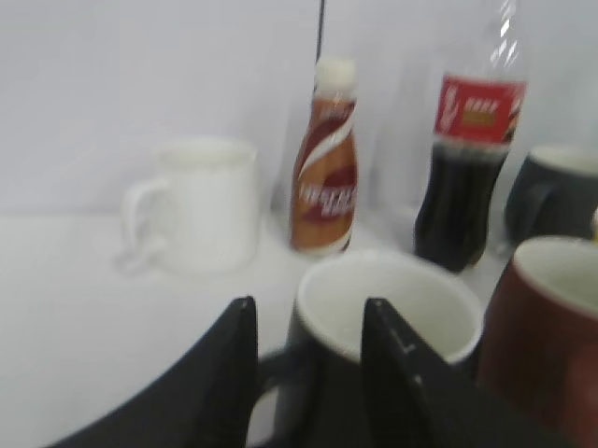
The straight-line distance between the gripper tips and the black cup located at <553, 200> is 351 mm.
